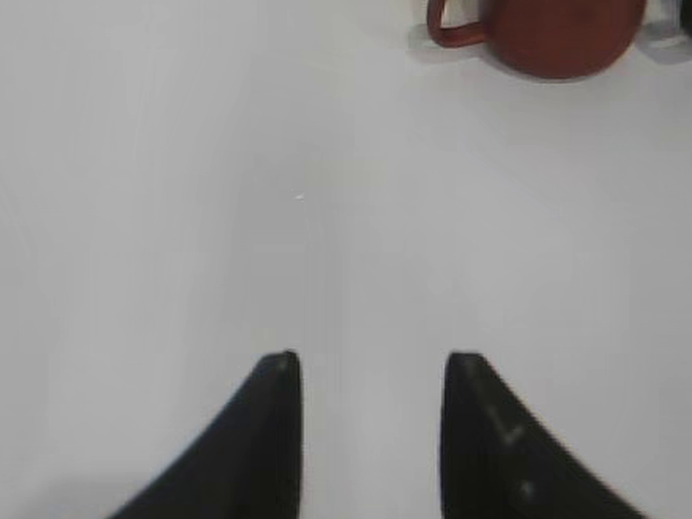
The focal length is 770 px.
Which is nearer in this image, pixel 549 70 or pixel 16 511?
pixel 16 511

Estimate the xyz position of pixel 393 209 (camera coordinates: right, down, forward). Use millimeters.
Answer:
(22, -24, 366)

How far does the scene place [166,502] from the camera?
0.261 feet

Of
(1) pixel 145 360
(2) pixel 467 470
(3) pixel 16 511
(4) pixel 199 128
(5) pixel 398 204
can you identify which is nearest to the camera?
(2) pixel 467 470

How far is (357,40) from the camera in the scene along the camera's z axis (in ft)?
1.468

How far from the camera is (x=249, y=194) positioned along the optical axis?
14.77 inches

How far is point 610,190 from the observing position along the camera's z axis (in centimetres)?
36.8

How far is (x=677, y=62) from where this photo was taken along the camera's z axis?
1.387 ft

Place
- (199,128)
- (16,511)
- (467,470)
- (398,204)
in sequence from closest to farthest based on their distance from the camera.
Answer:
1. (467,470)
2. (16,511)
3. (398,204)
4. (199,128)

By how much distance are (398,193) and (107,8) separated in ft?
0.777

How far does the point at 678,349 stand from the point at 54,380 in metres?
0.250

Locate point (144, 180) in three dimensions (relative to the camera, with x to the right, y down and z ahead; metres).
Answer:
(-0.100, -0.039, 0.384)

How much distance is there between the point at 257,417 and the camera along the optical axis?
0.096 metres

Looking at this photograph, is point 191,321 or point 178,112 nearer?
point 191,321

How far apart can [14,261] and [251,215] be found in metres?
0.108

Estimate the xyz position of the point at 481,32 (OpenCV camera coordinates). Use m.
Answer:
(0.076, -0.127, 0.425)

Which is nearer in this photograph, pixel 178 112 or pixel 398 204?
pixel 398 204

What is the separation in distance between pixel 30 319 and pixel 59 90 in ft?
0.502

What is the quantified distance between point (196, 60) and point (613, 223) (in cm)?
24.6

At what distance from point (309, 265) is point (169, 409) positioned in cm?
8.6

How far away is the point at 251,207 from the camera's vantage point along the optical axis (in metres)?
0.370

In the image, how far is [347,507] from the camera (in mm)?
282

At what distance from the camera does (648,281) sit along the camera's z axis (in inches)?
13.20
